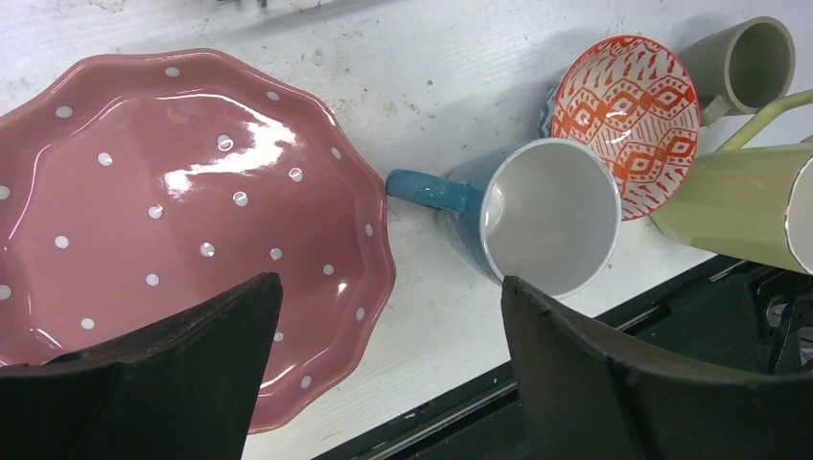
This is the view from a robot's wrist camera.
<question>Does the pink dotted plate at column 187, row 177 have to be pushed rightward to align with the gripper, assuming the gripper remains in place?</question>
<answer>yes</answer>
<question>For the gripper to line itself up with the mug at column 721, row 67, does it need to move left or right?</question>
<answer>right</answer>
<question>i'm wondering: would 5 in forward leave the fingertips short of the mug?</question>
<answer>yes</answer>
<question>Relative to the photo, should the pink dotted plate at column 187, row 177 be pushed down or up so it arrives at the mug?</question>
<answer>up</answer>
